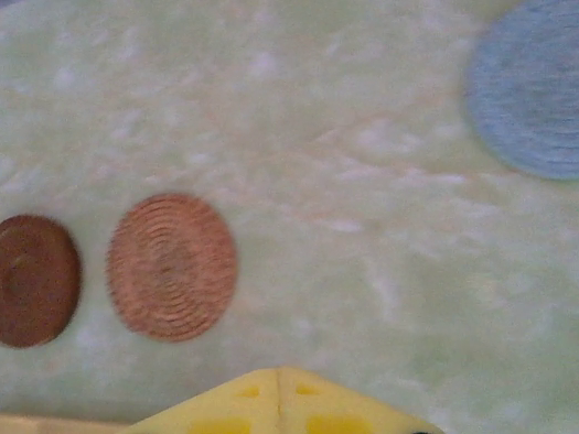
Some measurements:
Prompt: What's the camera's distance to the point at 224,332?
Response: 0.295 m

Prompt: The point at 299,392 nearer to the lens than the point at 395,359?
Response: Yep

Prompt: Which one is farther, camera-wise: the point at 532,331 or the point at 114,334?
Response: The point at 114,334

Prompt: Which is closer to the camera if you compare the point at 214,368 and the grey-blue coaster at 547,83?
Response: The grey-blue coaster at 547,83

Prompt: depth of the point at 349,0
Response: 0.293 m

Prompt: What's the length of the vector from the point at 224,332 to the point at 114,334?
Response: 0.093 m

